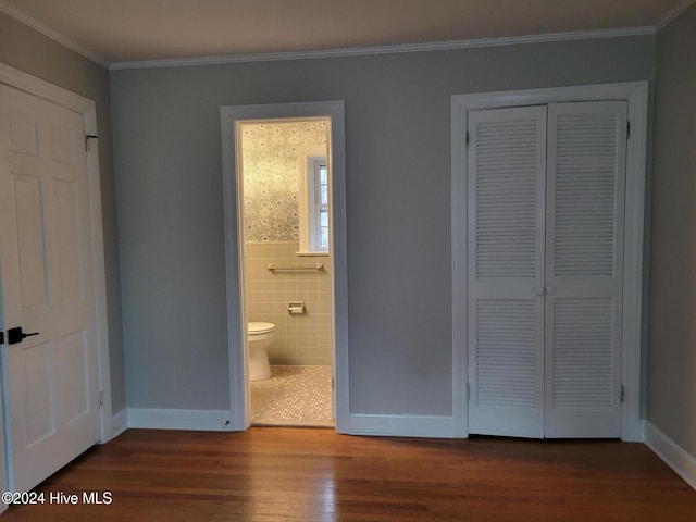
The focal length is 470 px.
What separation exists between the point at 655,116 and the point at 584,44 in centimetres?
58

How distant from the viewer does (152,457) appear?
2811 mm

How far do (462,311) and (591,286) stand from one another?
76cm

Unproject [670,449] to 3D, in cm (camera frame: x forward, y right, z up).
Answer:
(256, 174, -102)

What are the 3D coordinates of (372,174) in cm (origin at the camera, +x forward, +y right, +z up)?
(292, 15, 53)

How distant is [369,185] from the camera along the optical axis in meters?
2.93

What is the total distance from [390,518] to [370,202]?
1.72 m

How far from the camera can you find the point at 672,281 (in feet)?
8.35

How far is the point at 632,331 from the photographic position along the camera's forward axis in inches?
110

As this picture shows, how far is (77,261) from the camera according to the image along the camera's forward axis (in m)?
2.76

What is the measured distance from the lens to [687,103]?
2406 millimetres

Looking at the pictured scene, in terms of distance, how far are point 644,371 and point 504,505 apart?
1.26 m

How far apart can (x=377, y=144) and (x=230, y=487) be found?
2098mm

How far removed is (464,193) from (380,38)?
1.02 m

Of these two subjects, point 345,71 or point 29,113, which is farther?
point 345,71

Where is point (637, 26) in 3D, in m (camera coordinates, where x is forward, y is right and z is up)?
(2.64, 1.61, 1.30)

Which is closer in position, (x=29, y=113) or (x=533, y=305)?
(x=29, y=113)

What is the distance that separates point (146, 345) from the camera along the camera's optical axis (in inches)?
126

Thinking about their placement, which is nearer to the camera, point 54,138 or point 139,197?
point 54,138

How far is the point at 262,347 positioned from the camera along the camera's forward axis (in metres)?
4.16

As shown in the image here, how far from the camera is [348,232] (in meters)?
2.96
